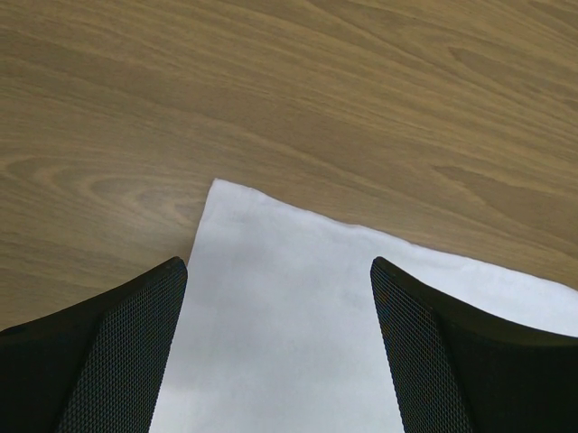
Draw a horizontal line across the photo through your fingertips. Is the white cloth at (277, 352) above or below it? Below.
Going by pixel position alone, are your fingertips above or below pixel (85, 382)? Above.
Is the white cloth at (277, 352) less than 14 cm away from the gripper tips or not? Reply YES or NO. YES.
